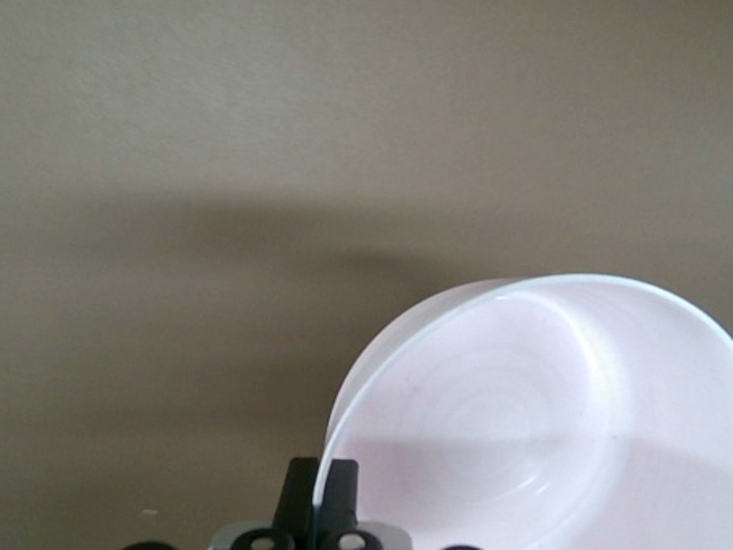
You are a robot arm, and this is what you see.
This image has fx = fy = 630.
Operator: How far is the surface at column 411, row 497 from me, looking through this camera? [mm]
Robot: It's 202 mm away.
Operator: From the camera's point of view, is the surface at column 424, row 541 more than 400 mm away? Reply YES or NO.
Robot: NO.
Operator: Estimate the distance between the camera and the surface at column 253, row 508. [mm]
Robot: Somewhere near 344 mm.
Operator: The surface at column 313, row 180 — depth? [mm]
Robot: Somewhere near 314 mm.
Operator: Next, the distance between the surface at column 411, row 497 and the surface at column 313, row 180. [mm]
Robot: Looks like 168 mm.
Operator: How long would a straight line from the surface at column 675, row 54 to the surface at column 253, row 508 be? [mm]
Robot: Best guess: 337 mm.
